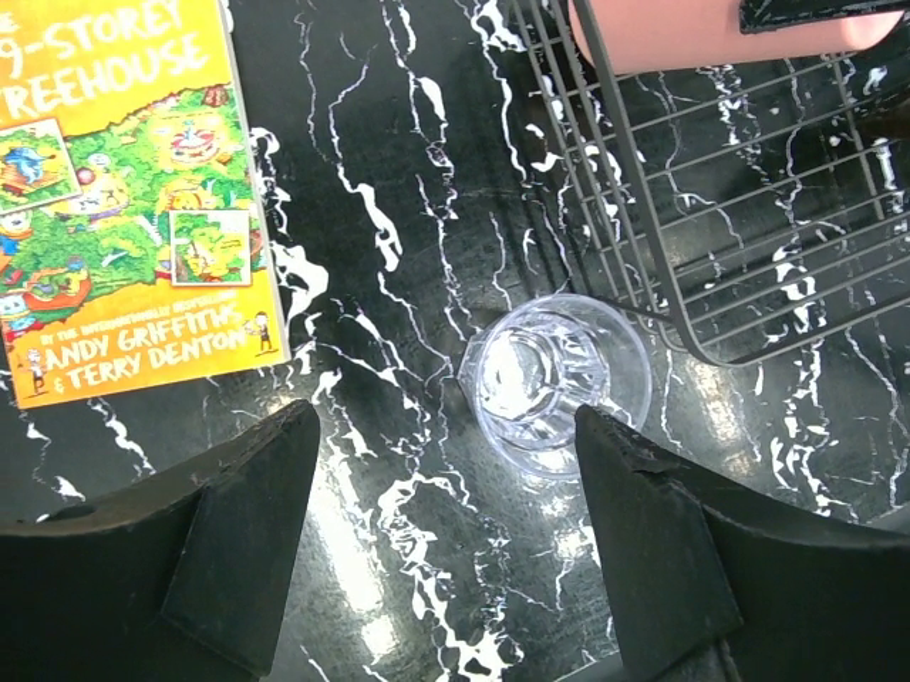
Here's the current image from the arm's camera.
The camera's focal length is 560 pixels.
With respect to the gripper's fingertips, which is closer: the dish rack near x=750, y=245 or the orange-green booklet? The orange-green booklet.
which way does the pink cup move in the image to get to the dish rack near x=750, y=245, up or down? Down.
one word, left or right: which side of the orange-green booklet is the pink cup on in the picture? Right.
